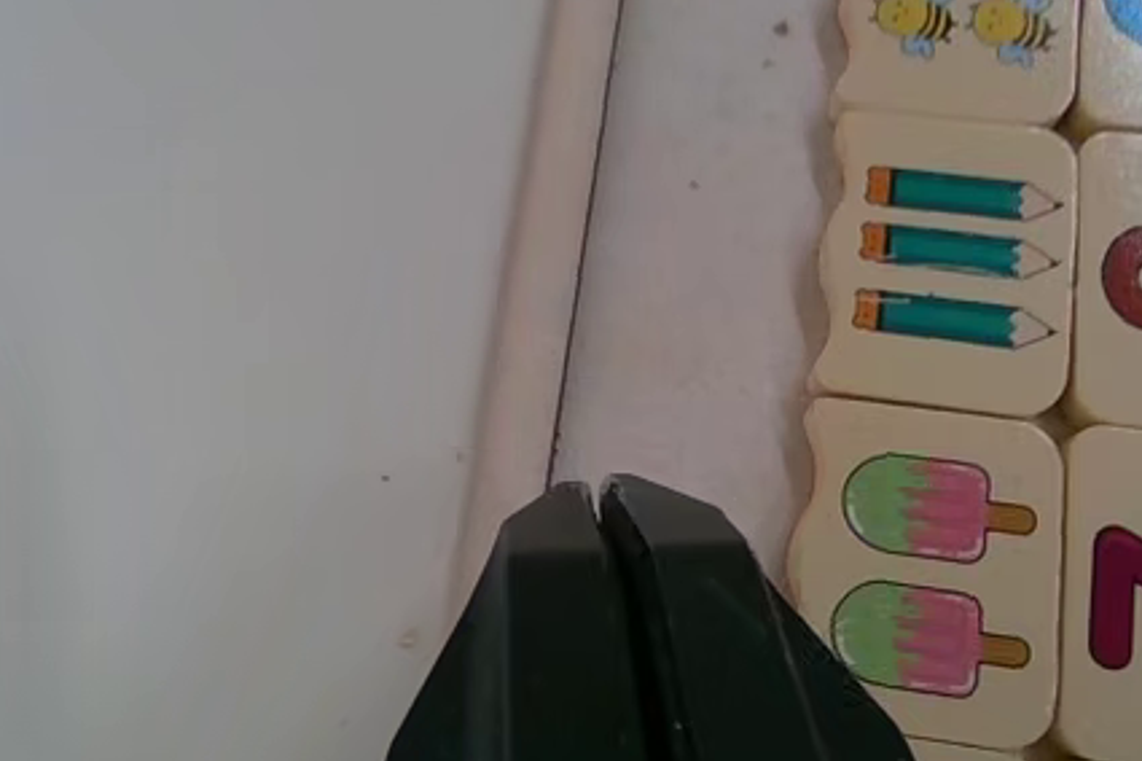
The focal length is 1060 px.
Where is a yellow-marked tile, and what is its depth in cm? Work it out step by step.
Pixel: (925, 541)
Edges: (788, 556), (1058, 590)
Apparent size = √((1058 - 788)² + (590 - 556)²) = 272 px
Actual size ≈ 2.8 cm
Depth = focal length · actual size / apparent size = 1060 · 2.8 / 272 = 10.9 cm
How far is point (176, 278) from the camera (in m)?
0.136
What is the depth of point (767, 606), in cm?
7.4
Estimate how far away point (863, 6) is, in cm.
13.1
